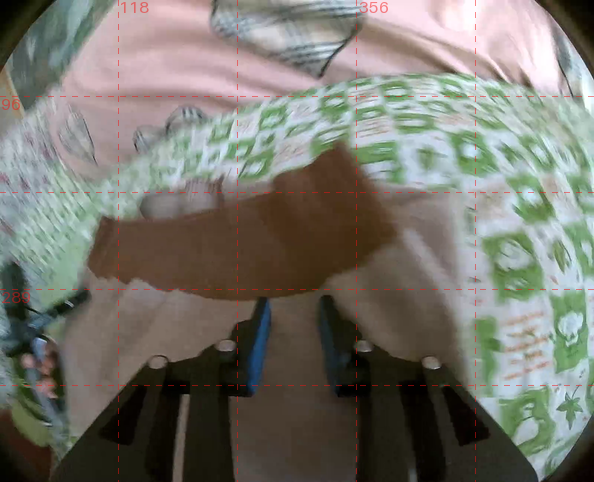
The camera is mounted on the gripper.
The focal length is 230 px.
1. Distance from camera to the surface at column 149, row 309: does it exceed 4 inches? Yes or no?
yes
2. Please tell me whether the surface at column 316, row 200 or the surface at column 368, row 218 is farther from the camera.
the surface at column 316, row 200
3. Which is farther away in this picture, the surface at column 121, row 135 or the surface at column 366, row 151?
the surface at column 121, row 135
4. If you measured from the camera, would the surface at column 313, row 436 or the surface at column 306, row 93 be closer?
the surface at column 313, row 436
